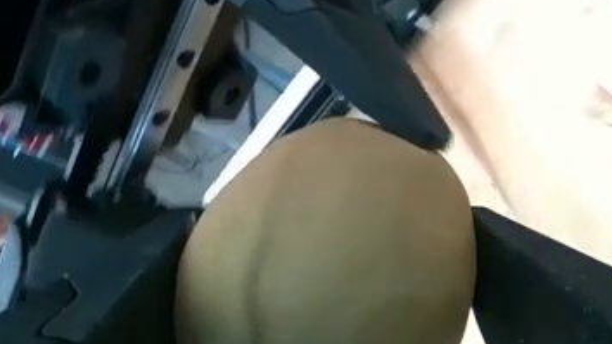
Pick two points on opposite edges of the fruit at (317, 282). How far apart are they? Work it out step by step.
Real size ≈ 4.8 cm
Edge pixels: (178, 282), (472, 282)
Size in pixels = 472 - 178 = 294 px
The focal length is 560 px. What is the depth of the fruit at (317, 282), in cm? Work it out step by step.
Depth = focal length * real size / size in pixels = 560 * 4.8 / 294 = 9.1 cm
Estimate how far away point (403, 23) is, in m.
0.56
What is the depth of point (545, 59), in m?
0.40
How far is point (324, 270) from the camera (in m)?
0.08
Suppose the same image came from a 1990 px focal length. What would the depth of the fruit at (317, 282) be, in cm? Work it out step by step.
Depth = focal length * real size / size in pixels = 1990 * 4.8 / 294 = 32.5 cm
